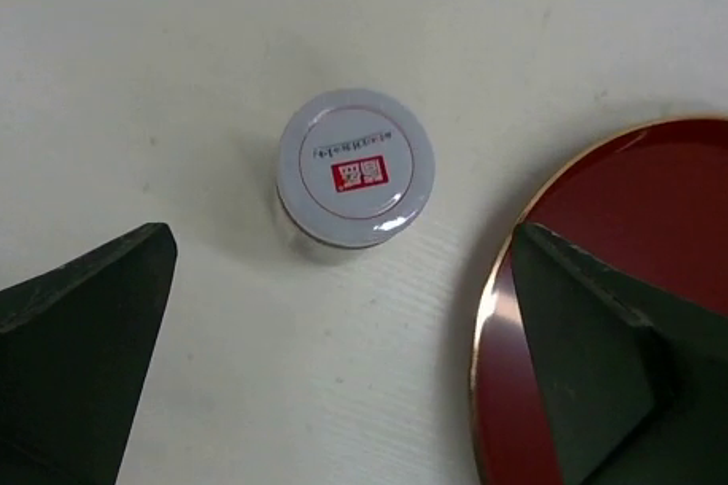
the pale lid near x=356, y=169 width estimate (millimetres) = 61
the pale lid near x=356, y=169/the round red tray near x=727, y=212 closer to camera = pale lid
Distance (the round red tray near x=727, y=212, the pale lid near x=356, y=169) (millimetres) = 250
